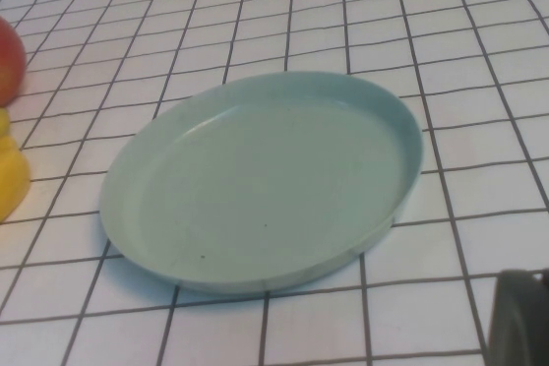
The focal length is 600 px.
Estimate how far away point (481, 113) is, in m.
0.411
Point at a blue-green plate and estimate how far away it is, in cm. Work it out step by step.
Location: (261, 178)
Edge pixels: (105, 231), (421, 136)
Size in the image = √((421 - 105)² + (231 - 136)²) = 330 px
Real size ≈ 19.6 cm
Distance = focal length × real size / size in the image = 600 × 19.6 / 330 = 35.6 cm
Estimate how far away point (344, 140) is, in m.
0.400
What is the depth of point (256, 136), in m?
0.420
